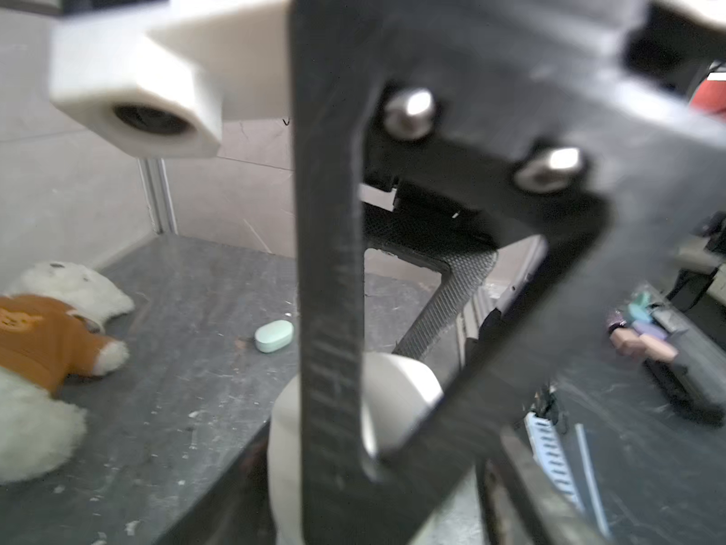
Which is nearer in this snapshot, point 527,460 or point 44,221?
point 527,460

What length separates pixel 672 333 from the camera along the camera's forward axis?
2.118 ft

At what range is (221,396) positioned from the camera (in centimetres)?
44.0

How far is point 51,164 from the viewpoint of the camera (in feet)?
1.806

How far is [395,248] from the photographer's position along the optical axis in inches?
4.93

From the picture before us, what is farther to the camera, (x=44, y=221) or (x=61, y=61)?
(x=44, y=221)

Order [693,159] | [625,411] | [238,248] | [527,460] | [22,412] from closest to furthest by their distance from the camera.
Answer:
[693,159] → [527,460] → [22,412] → [625,411] → [238,248]

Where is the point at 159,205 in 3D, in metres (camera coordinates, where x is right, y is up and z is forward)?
(-0.492, 0.155, 0.769)

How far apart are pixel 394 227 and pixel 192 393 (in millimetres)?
432

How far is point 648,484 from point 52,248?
0.992 meters

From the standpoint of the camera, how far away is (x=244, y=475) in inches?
2.84

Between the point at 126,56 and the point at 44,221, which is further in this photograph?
the point at 44,221

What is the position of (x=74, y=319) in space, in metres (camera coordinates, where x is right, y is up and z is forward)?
(-0.384, -0.058, 0.439)

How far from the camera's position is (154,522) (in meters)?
0.326

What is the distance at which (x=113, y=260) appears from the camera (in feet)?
2.200

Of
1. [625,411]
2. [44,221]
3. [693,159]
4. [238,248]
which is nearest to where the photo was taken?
[693,159]

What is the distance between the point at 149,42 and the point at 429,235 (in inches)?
3.97

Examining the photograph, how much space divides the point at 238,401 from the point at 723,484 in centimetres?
67.1

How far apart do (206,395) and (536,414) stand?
1.585 feet

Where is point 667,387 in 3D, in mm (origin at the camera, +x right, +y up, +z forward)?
(534, -188, 507)

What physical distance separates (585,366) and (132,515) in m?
0.680

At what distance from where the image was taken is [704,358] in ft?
1.958

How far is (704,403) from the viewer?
18.49 inches
